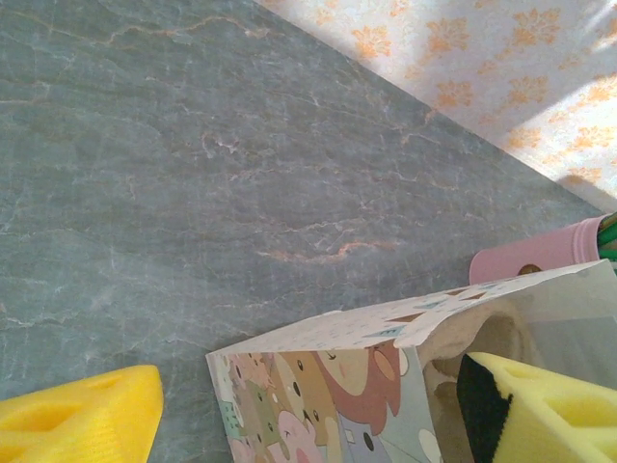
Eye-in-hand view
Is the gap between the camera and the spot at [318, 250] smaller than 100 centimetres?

yes

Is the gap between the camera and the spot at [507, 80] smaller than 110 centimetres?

yes

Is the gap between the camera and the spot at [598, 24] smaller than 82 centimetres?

yes

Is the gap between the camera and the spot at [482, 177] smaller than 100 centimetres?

yes

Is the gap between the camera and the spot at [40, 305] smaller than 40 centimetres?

yes

